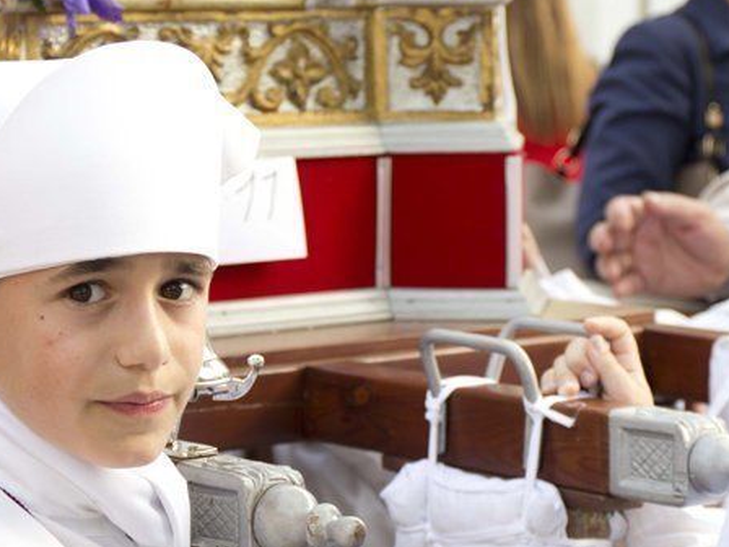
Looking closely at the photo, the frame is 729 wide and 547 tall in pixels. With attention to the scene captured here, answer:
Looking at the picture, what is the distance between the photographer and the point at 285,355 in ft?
8.04

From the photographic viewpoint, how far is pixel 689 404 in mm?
2707

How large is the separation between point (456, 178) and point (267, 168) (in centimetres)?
30

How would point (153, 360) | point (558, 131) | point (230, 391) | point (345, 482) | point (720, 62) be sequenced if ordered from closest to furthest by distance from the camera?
point (153, 360), point (230, 391), point (345, 482), point (720, 62), point (558, 131)

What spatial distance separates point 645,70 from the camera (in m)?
3.79

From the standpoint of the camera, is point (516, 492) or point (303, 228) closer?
point (516, 492)

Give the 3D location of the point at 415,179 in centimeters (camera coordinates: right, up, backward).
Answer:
(7, 12, -272)

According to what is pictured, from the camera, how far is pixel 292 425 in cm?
242

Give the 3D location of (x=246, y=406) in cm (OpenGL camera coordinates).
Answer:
(-14, -15, -237)

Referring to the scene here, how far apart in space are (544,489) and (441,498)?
4.6 inches

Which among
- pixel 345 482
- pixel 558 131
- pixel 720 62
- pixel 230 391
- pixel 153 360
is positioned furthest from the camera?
pixel 558 131

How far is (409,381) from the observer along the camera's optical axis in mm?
2293

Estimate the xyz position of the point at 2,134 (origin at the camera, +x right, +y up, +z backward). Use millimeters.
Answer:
(-289, 111, -1627)

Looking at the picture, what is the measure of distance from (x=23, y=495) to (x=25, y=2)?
0.82 m

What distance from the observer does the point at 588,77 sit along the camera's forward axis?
4.64 metres

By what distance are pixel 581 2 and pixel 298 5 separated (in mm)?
5489

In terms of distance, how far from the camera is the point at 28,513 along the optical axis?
1.67 m

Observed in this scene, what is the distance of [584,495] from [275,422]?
48 cm

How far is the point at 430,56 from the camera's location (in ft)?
8.86

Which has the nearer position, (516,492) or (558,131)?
(516,492)

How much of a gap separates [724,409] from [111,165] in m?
1.17

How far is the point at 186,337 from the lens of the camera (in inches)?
66.3

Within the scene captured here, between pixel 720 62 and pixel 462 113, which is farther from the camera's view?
pixel 720 62
